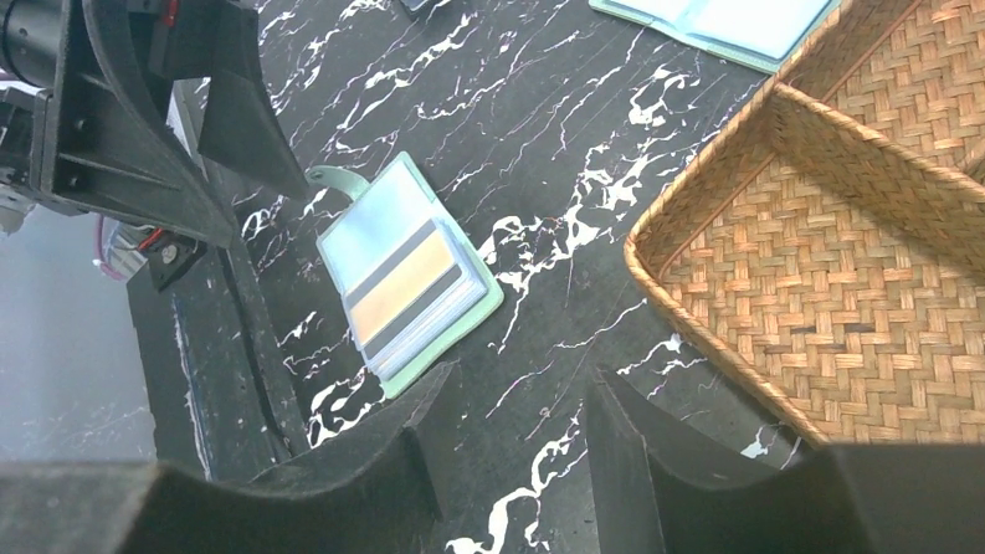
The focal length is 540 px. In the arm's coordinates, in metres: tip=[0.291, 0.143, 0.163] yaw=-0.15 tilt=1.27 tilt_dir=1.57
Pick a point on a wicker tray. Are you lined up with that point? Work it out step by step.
Wicker tray: at (846, 272)
Where the gripper would land if lowered straight down: (648, 431)
Offset right in the picture ≈ 0.102 m
Offset up in the picture ≈ 0.066 m
Picture right, in the arm's axes = (cos(yaw), sin(yaw)) = (cos(-0.15), sin(-0.15)) = (0.989, -0.149)
Picture up, in the arm's axes = (-sin(yaw), cos(yaw)) = (0.149, 0.989)
Move = offset right × picture right + offset up × picture up = 0.102 × (0.989, -0.149) + 0.066 × (0.149, 0.989) = (0.111, 0.050) m
Target = tip + move = (0.291, 0.143) + (0.111, 0.050) = (0.402, 0.193) m
Length of the move = √(0.111² + 0.050²) = 0.122 m
Lined up (within 0.02 m)? 0.122 ≥ 0.02, so no
